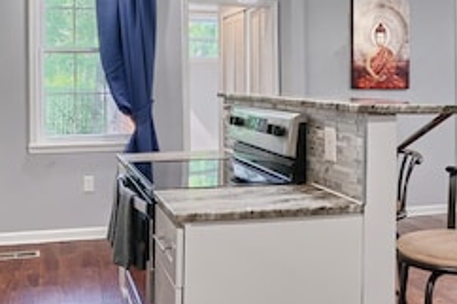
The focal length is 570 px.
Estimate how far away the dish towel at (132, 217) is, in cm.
223.6
